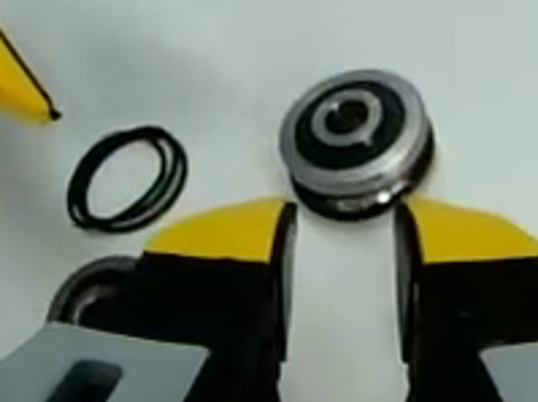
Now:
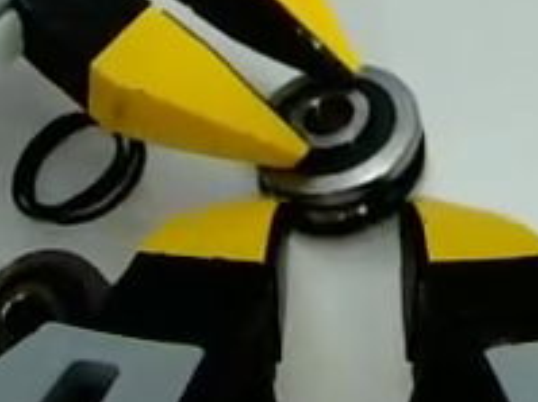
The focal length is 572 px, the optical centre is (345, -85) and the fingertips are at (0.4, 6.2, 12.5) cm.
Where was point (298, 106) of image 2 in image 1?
[320, 109]
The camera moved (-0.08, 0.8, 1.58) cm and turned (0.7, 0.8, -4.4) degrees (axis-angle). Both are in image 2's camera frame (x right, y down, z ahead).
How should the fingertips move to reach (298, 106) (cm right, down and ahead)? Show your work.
Same point in image 1: (320, 109)
Lens distortion: small
Corrected for the turn = (320, 109) rotated by (-0.7, -0.8, 4.4) degrees = (297, 114)
Shift in y = 114 - 106 = 8 px, too small to triangulate
Depth ≈ 13.3 cm
Right of the camera ≈ -1.1 cm
Down from the camera ≈ 4.6 cm
Offset = (right, down, depth) - fingertips = (-1.1, 4.6, 13.3) - (0.4, 6.2, 12.5) = (-1.5, -1.6, 0.8) cm
Between the fingers? maybe
